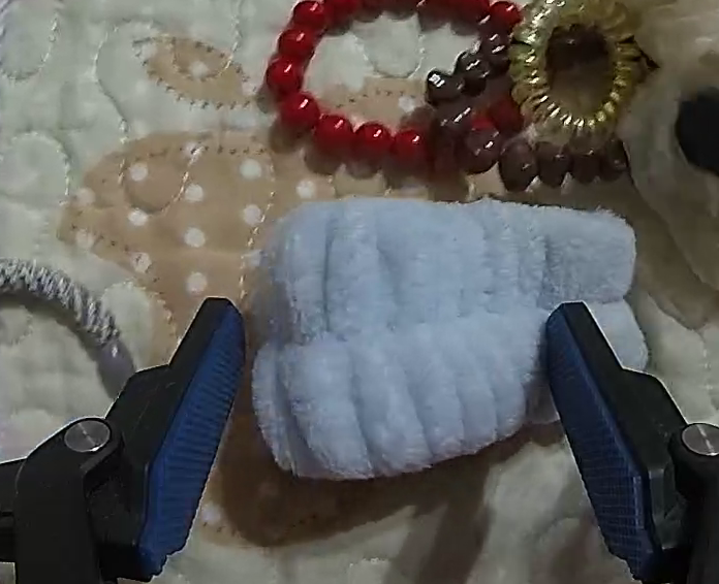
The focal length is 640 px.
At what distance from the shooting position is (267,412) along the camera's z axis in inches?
4.21

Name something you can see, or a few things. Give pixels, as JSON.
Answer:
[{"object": "gold coil tie", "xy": [573, 59]}, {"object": "blue fleece band", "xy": [442, 327]}]

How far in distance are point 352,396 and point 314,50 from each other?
0.086 metres

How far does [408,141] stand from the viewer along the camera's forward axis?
0.142m

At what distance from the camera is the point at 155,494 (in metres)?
0.079

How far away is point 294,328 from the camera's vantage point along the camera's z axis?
0.106m

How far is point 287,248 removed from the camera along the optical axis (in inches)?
4.19

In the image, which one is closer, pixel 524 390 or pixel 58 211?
pixel 524 390

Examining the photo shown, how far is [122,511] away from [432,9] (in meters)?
0.137

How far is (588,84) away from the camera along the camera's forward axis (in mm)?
151

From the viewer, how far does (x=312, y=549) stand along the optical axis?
136mm

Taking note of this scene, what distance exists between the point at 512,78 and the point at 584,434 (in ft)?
0.284

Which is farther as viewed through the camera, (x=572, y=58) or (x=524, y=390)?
(x=572, y=58)

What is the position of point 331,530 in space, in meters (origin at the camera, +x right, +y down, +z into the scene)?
(-0.007, 0.055, 0.138)

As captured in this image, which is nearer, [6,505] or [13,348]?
[6,505]

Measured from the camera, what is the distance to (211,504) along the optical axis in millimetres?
134

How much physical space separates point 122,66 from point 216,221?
4.6 centimetres

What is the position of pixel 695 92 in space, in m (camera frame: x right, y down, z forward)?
(0.074, -0.041, 0.120)
